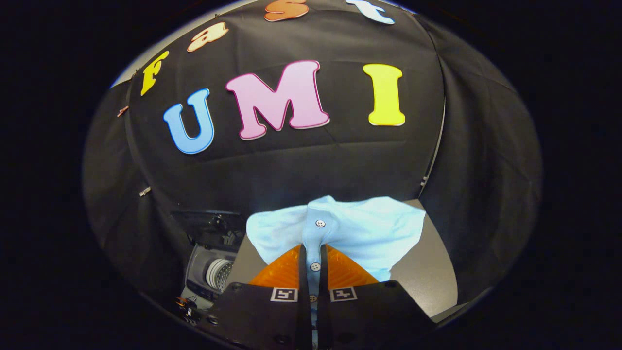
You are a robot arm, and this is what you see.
How far into the scene is the grey table at column 427, row 277, counting from the camera? 14.5cm
Need the closer of pixel column 258, row 147 and pixel column 280, row 93 to the camera. pixel column 280, row 93
How far into the scene is the small washing machine at column 211, row 272, counting from the camera? 48.3cm
Please determine how far apart the grey table at column 427, row 277 and pixel column 280, row 93 are. 68.4cm
Which is farther from the spot the photo was taken from, pixel column 281, row 110 or pixel column 437, row 244? pixel column 281, row 110
pixel column 214, row 250 further than 100cm from cam no
